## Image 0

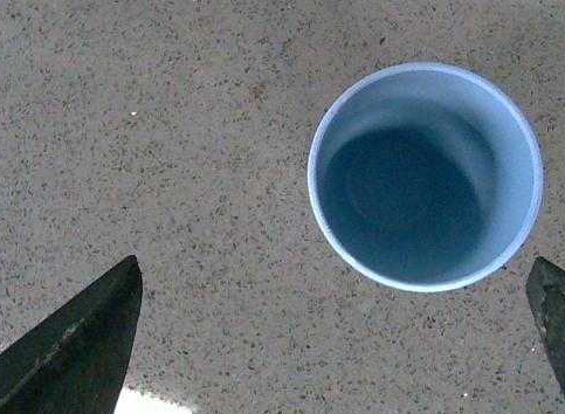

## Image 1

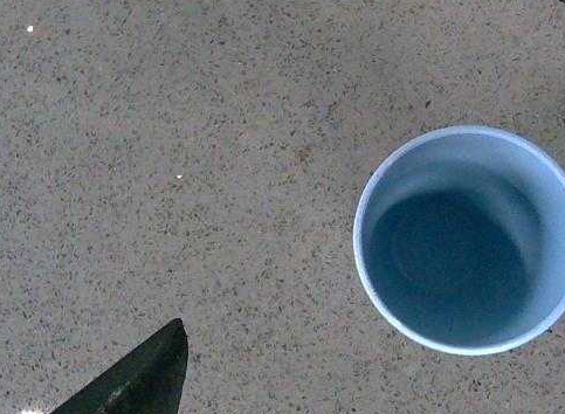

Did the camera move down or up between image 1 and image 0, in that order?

down

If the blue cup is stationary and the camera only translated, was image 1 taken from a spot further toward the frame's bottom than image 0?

no

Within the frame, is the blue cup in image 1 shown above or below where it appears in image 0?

below

